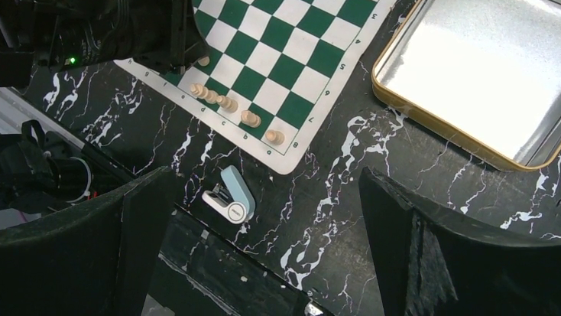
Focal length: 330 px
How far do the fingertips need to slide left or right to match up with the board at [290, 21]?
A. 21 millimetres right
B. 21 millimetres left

A

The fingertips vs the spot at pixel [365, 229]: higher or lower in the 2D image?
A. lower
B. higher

B

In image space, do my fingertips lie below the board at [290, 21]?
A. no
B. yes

B

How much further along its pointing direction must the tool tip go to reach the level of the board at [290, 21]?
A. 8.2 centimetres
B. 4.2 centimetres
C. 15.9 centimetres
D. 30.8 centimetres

D

